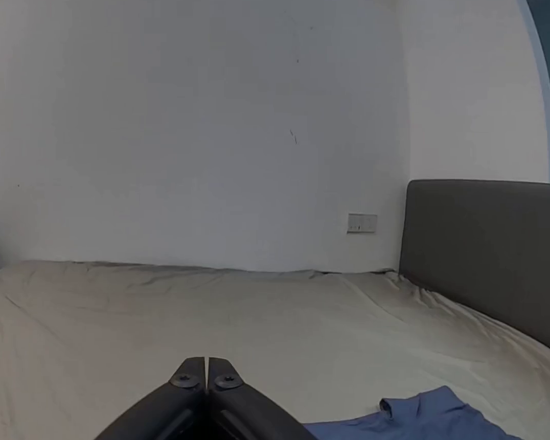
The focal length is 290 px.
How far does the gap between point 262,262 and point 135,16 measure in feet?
4.603

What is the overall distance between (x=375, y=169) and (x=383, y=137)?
0.594 feet

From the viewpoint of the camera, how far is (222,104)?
1265mm

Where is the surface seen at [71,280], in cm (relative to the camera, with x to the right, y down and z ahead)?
(-79.9, 24.2, 94.5)

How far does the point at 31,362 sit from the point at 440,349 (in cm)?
105.2

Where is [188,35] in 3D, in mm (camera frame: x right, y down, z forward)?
(-372, -907, 1190)

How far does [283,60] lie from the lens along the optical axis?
1313 mm

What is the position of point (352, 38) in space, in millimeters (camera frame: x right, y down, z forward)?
(469, -978, 1389)

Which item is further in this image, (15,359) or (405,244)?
(405,244)

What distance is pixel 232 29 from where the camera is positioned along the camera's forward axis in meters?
1.238

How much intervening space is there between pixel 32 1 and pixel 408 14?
215.4 centimetres

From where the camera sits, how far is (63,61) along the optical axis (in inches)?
41.07

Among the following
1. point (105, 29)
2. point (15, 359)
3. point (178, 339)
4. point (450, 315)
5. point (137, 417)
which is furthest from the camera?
point (105, 29)

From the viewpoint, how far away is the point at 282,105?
133.3cm

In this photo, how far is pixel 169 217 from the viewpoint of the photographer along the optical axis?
1259 millimetres

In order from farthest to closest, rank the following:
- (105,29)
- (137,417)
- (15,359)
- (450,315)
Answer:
(105,29) → (450,315) → (15,359) → (137,417)

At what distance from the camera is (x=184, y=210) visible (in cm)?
127.2

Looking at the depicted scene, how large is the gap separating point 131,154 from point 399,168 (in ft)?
4.492

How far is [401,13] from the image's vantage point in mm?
1410

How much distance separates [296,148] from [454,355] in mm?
1066

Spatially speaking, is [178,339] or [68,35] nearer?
[178,339]

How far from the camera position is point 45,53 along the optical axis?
1.007 m

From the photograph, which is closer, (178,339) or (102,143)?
(178,339)
